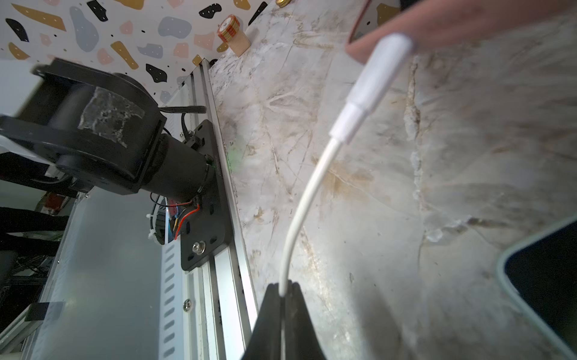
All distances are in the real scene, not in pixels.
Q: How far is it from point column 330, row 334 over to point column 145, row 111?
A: 8.9 in
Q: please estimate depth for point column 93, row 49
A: 15.2 in
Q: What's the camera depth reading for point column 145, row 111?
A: 7.3 in
